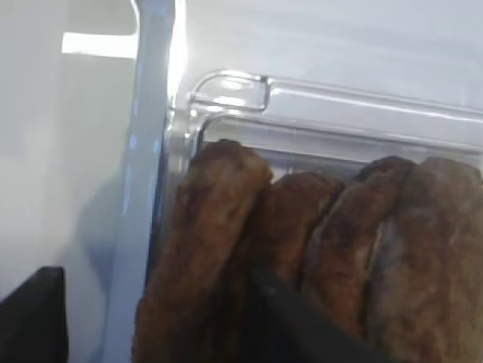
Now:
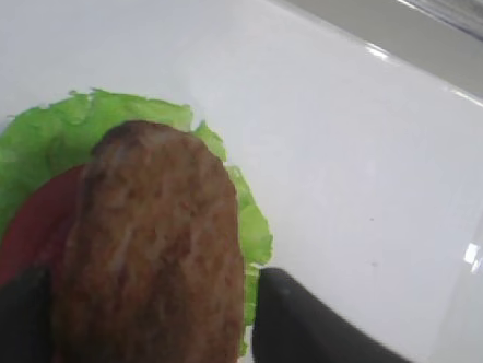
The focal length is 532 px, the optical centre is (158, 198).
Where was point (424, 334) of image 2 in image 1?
[8, 271]
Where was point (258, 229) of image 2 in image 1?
out of view
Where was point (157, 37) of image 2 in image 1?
out of view
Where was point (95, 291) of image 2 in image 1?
moved
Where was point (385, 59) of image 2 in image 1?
out of view
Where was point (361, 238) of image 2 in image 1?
out of view
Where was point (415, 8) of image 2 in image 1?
out of view
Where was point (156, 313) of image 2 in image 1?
moved
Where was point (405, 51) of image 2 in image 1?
out of view
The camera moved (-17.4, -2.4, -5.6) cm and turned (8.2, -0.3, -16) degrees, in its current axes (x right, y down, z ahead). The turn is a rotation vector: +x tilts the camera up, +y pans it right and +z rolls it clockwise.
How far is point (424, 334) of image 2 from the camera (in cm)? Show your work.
Same point in image 1: (8, 271)
Lens distortion: small
Corrected for the turn = (8, 271) rotated by (-8.2, 0.3, 16) degrees = (-18, 304)
Shift in x = -18 - 424 = -442 px
Pixels from centre = -18 - 158 = -176 px
Depth = (focal length * move right - pixels from centre * move ahead) / shift = (532 * (-17.4) - (-176) * (-5.6)) / (-442) = (-9256.8 - 985.6) / (-442) = -10242.4 / (-442) = 23.2 cm
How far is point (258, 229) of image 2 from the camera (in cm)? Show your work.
Same point in image 1: out of view, so can't triangulate
Depth ≈ 20.2 cm
